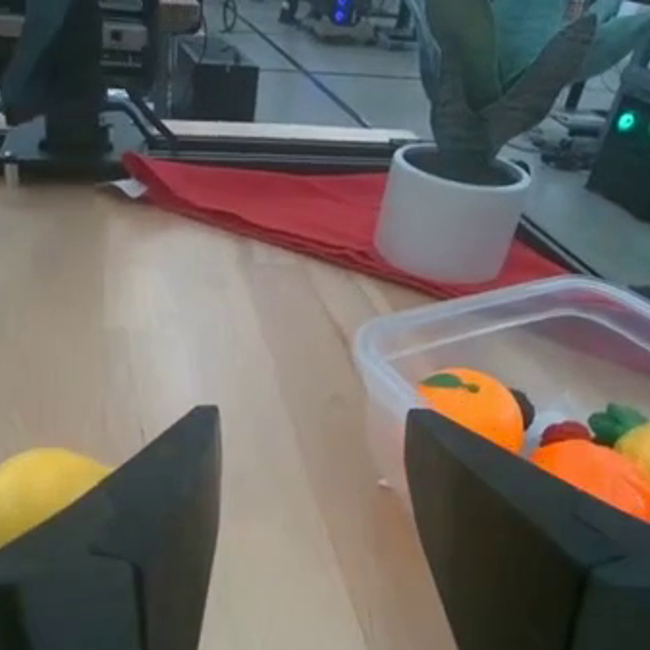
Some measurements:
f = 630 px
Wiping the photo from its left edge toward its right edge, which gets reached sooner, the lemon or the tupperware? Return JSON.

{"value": "the lemon"}

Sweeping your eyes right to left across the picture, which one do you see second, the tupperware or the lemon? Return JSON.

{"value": "the lemon"}

